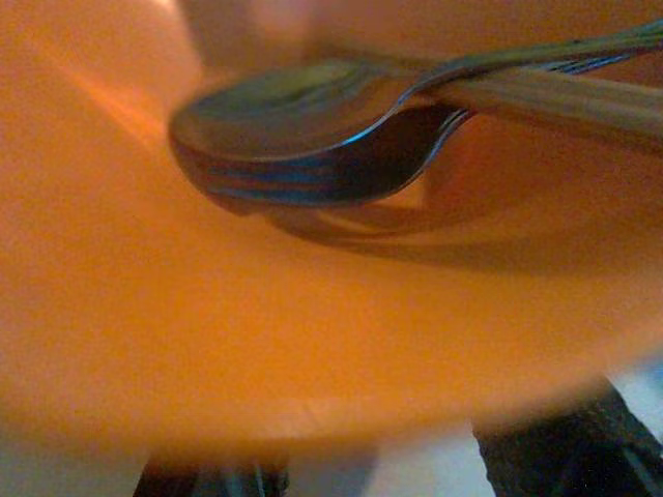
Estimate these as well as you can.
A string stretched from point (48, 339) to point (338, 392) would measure 0.053 m.
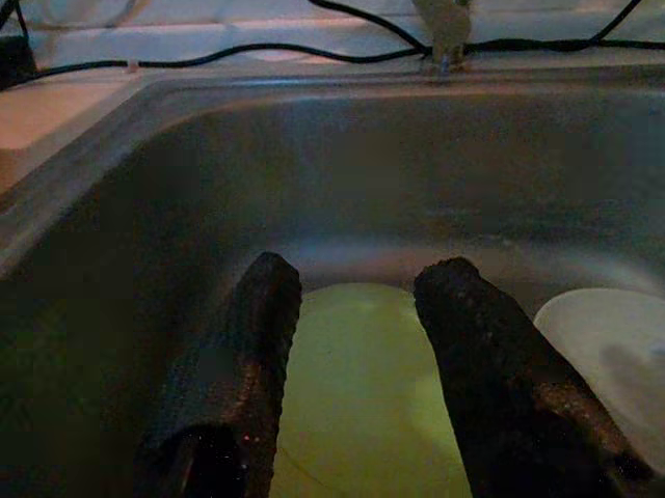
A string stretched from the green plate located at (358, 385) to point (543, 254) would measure 0.221 m.
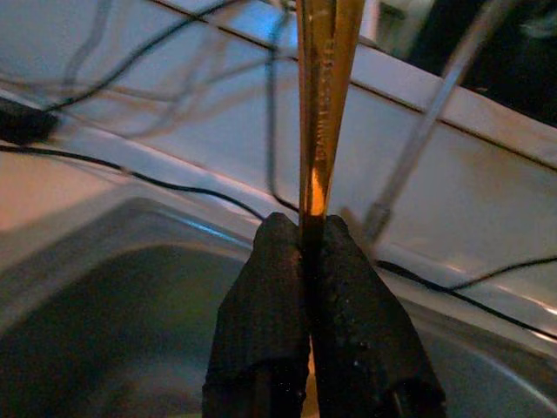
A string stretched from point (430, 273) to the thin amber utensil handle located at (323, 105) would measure 0.448 m.
